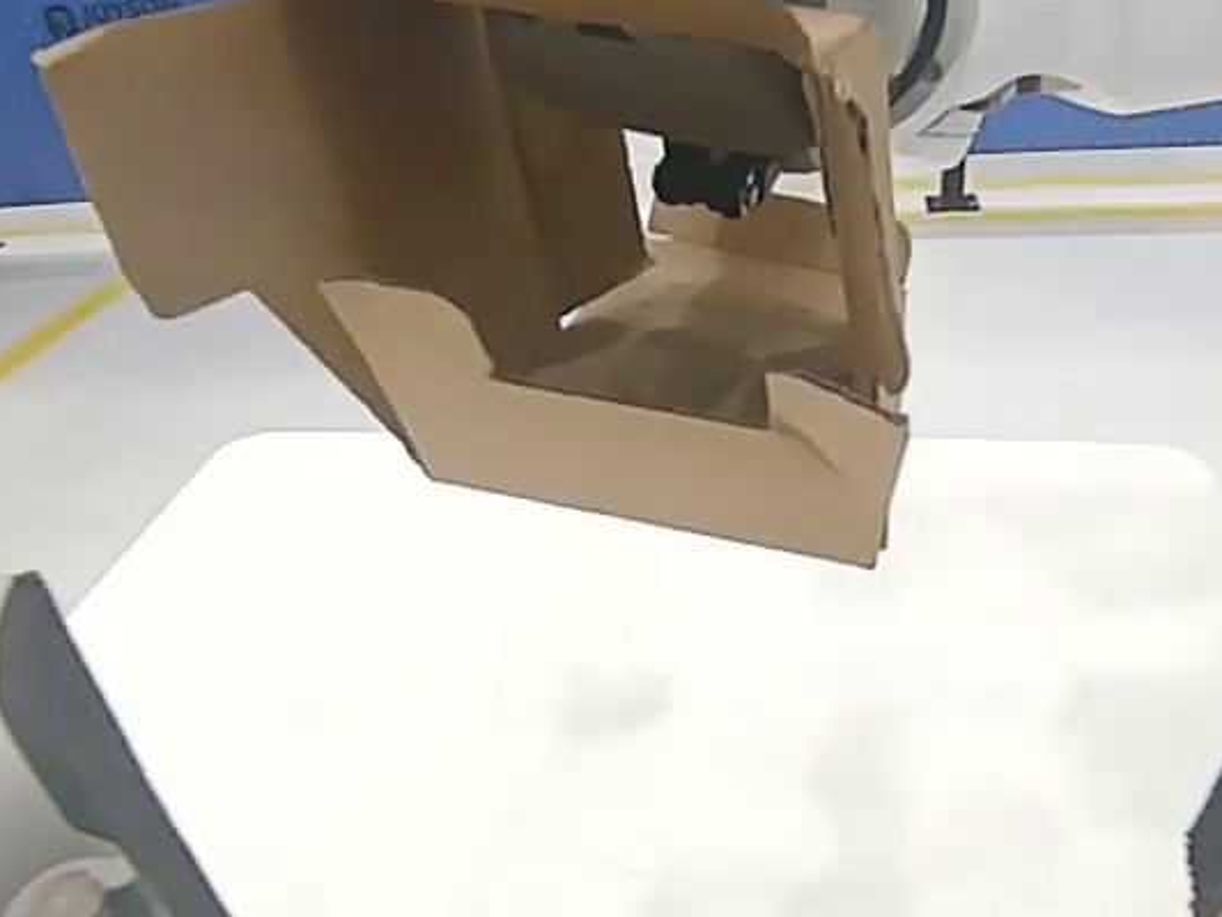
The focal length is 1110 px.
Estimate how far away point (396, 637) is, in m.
0.514
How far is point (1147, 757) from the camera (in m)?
0.438
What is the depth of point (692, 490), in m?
0.180
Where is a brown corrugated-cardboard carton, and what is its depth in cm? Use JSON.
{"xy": [382, 145], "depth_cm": 18.3}
